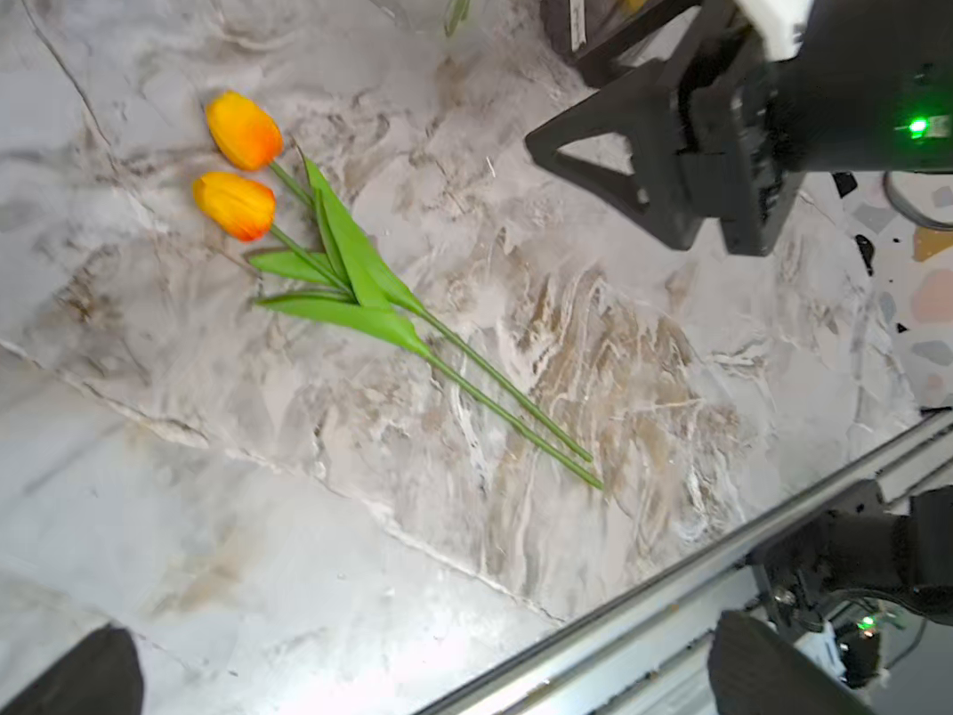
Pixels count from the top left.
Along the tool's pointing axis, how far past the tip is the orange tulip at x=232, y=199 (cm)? 25 cm
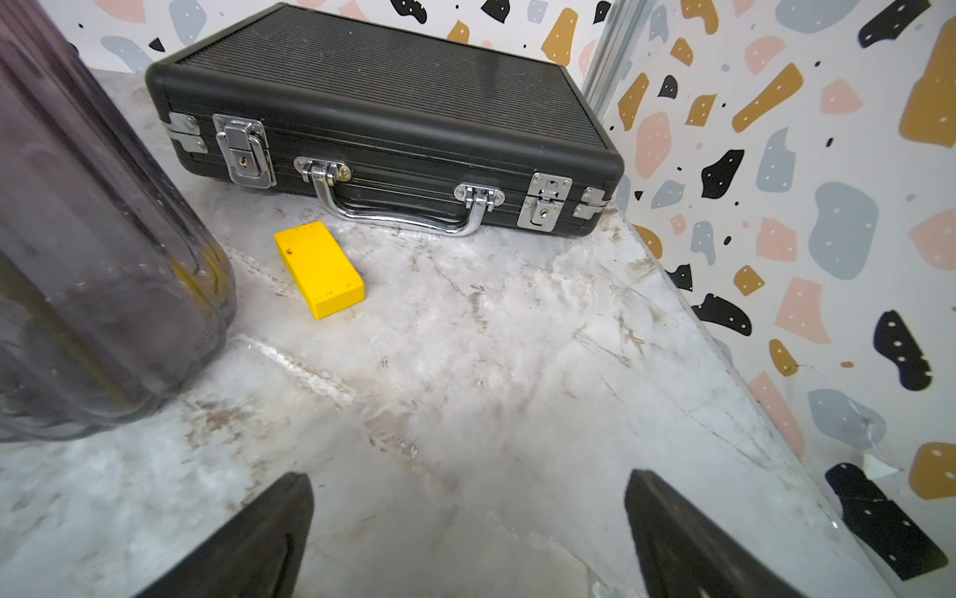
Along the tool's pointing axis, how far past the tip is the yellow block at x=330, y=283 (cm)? 11 cm
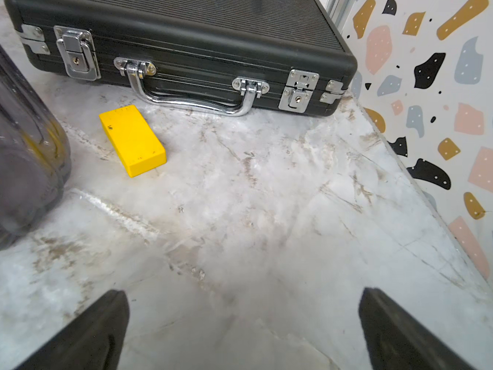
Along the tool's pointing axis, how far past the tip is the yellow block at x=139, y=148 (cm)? 11 cm
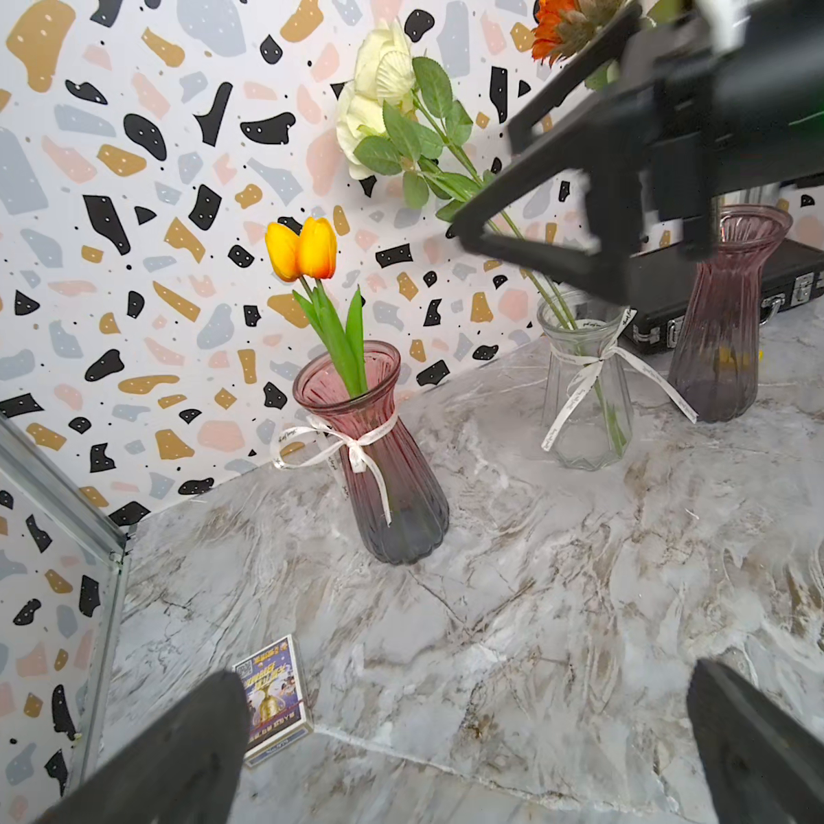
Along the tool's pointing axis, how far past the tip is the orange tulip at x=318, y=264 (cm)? 31 cm
